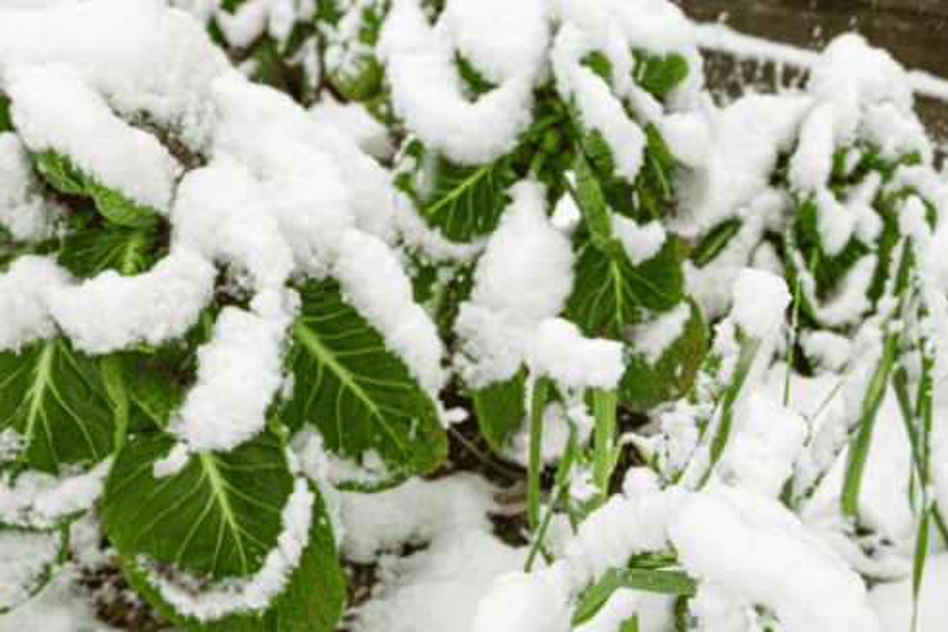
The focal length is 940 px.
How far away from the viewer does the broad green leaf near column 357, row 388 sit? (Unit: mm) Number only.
811
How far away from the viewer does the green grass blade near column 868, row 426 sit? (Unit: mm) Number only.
789
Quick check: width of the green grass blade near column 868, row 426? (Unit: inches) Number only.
0.5
